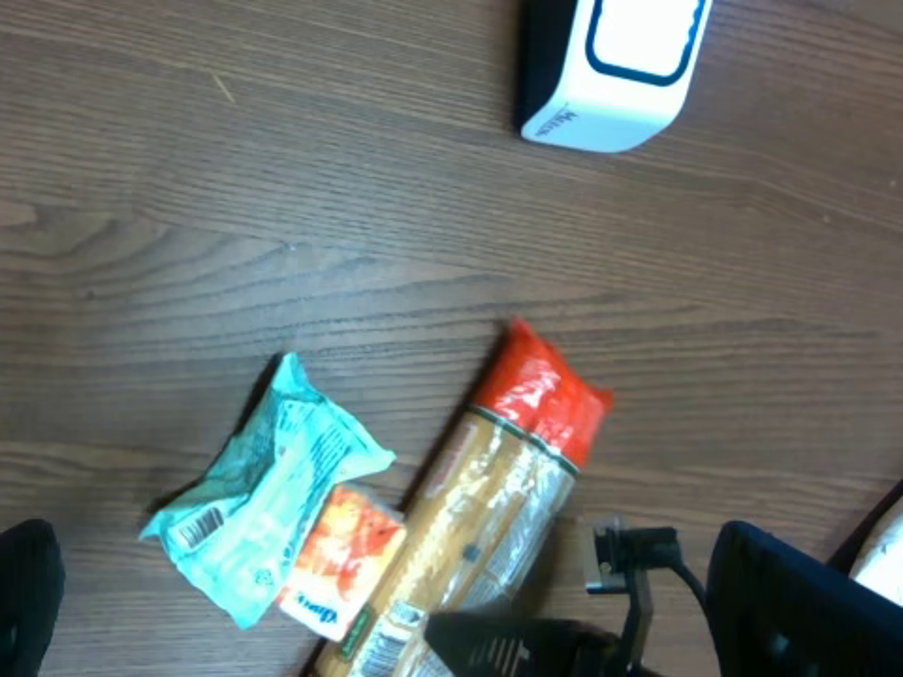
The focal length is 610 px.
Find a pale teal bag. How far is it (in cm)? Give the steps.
Position in the image: (232, 527)
Edge pixels: (192, 582), (340, 406)
Size in the image = sqrt((340 - 192)^2 + (582 - 406)^2) = 230 px
Real size ≈ 12.2 cm
Depth = focal length * real size / size in the image = 610 * 12.2 / 230 = 32.4 cm
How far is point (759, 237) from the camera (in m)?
0.471
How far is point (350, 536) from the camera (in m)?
0.341
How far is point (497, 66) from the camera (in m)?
0.399
